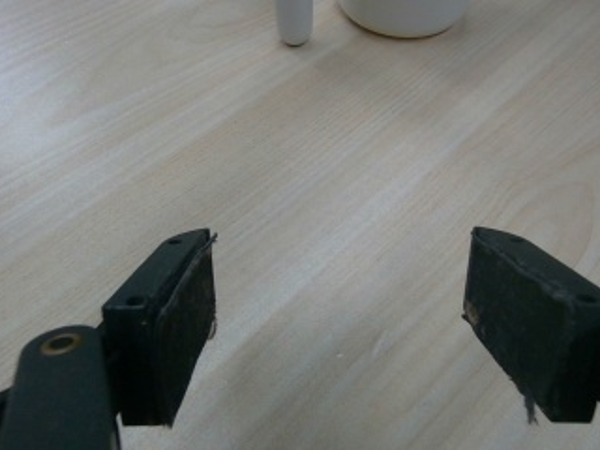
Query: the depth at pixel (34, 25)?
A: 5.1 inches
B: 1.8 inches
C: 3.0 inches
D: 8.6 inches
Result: D
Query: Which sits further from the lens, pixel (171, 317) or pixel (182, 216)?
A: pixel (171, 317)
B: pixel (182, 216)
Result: B
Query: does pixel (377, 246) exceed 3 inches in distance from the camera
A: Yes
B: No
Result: A
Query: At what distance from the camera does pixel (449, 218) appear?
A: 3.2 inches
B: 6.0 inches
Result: B
